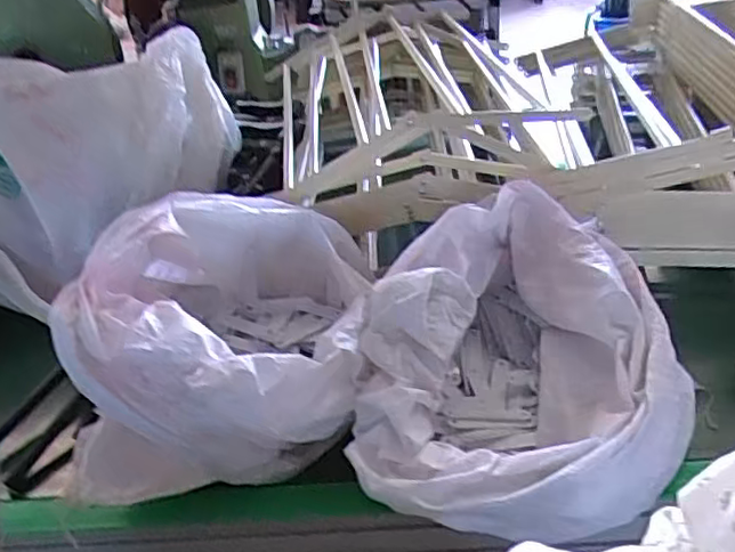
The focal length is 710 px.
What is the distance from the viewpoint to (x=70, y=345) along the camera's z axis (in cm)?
67.6

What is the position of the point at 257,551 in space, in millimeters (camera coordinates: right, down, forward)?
(-109, 274, 705)

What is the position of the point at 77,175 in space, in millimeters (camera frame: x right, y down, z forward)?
(-421, -146, 1028)

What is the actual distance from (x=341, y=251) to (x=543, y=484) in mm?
382

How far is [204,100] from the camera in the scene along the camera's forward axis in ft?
3.638

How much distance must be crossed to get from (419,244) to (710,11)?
824 millimetres

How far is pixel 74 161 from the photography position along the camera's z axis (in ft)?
3.373

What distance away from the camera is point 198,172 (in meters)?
1.109

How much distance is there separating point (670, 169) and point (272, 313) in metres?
0.509

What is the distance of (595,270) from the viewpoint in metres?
0.735

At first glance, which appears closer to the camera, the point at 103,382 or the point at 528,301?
the point at 103,382

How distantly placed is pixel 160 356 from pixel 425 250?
292mm

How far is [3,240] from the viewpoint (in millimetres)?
977

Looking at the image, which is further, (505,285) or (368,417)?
(505,285)

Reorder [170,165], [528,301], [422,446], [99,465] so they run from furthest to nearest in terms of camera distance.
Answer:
[170,165]
[528,301]
[99,465]
[422,446]

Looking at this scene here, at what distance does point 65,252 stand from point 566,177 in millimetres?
692

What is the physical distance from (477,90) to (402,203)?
2.296 ft

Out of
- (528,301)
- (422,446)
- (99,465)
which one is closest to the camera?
(422,446)

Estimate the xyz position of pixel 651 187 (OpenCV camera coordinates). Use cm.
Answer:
(34.9, -10.9, 87.3)

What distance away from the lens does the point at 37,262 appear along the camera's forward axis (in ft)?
3.243

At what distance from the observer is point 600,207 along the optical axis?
2.978 feet

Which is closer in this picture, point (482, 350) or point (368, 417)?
point (368, 417)

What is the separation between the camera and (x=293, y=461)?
27.95 inches
